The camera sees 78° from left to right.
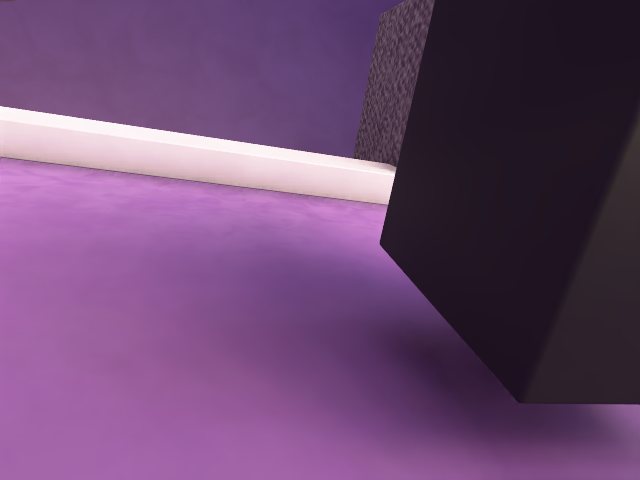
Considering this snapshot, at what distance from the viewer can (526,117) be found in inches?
4.43

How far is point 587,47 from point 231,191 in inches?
14.90

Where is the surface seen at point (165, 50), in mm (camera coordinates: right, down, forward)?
(-1396, -1713, 3585)

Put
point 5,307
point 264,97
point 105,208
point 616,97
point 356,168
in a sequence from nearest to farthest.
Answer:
point 616,97 < point 5,307 < point 105,208 < point 356,168 < point 264,97

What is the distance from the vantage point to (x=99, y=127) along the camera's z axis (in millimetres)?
448

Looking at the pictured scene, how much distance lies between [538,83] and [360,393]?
12.5 cm

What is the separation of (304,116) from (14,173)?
150.51 inches

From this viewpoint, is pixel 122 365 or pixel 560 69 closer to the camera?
pixel 560 69

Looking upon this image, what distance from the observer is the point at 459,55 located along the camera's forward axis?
0.151 metres

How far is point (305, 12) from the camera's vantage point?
367.5 centimetres

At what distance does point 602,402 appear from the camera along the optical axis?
111 millimetres

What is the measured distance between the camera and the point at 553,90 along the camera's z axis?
0.104m

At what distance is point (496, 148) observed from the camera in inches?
4.89

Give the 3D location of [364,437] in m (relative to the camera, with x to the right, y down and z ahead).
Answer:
(0.016, 0.069, 0.139)

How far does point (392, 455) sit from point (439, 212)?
89 mm

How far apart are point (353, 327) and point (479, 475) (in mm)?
90

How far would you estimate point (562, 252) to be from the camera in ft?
0.315

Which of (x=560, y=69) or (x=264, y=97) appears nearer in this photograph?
(x=560, y=69)

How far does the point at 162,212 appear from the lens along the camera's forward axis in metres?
0.331

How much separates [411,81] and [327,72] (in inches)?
143.52

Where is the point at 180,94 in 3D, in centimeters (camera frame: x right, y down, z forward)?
(-131.2, -136.9, 373.1)

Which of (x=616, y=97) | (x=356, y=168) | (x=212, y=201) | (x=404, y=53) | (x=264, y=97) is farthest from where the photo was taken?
(x=264, y=97)

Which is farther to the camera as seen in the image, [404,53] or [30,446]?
[404,53]
